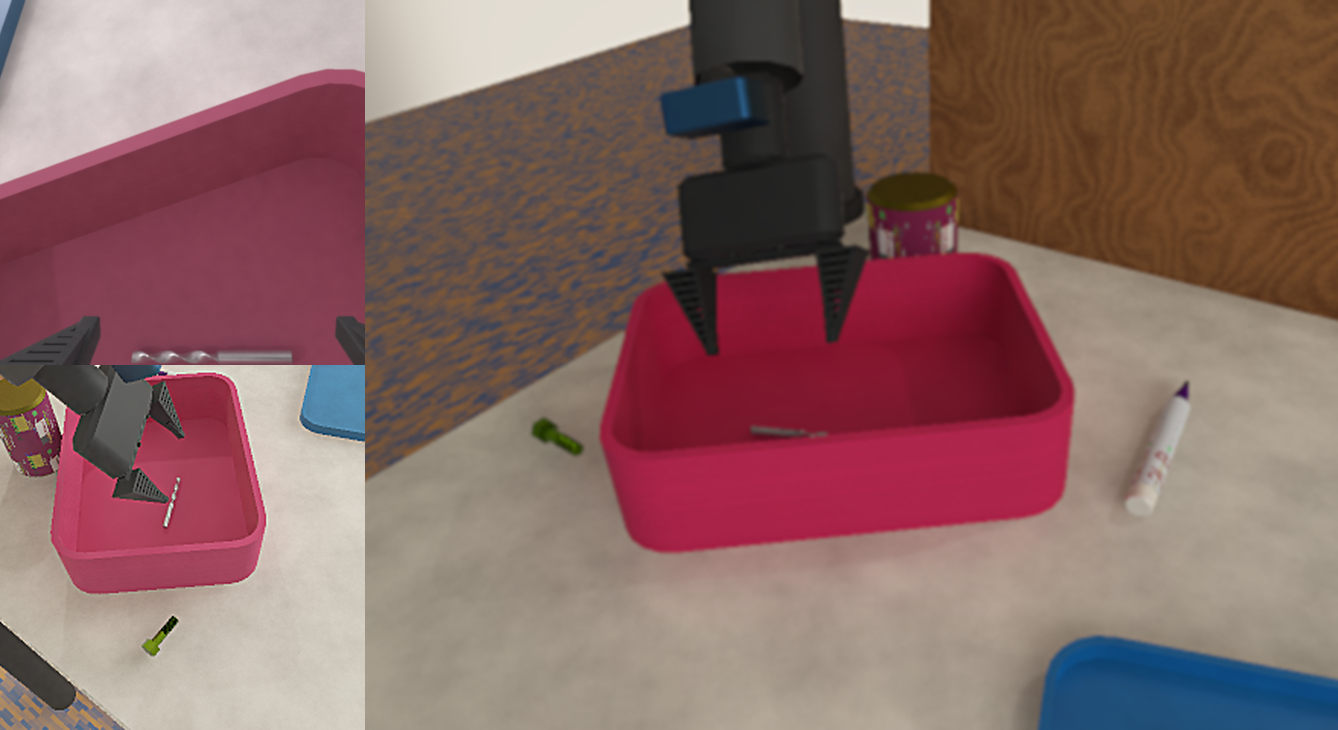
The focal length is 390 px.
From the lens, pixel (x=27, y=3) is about 348 mm away.
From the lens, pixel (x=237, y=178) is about 234 mm away.
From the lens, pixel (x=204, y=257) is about 223 mm away.
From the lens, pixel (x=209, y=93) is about 270 mm away.
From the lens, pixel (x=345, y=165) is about 227 mm away.
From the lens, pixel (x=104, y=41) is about 310 mm away.
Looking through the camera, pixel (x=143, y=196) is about 219 mm away.
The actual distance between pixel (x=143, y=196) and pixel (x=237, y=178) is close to 56 mm.
